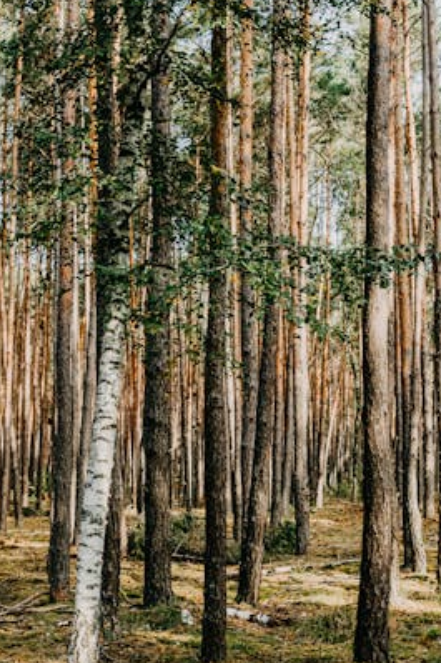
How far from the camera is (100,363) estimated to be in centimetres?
678

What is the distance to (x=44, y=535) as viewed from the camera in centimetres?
1884

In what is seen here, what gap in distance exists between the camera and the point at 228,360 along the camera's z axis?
28.6ft

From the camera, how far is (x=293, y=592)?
12.3m

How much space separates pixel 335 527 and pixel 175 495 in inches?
362

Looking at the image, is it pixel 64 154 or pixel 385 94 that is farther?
pixel 385 94

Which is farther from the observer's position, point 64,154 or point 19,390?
point 19,390

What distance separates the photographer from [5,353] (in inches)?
838

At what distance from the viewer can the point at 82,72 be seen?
686 centimetres

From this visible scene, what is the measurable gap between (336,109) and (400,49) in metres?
10.6

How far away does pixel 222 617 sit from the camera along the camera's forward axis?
8213mm

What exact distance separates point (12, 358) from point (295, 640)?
1350cm

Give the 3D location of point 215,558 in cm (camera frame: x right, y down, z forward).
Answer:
(-5, 215, 814)

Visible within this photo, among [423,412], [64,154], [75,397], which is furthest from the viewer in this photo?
[423,412]

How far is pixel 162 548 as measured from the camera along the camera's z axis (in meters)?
10.5

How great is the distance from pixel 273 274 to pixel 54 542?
6.46 m

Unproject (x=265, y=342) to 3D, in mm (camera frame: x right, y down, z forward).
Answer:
(535, 131, 10336)

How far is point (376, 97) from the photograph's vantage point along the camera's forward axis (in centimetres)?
843

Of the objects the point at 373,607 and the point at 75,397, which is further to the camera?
the point at 75,397

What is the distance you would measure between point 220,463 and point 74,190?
10.8ft

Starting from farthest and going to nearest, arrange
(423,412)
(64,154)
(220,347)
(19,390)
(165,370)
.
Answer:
(19,390)
(423,412)
(165,370)
(220,347)
(64,154)

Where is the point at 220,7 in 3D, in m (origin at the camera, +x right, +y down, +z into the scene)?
(0.00, -2.43, 6.49)

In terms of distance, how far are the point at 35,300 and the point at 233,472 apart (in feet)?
26.5
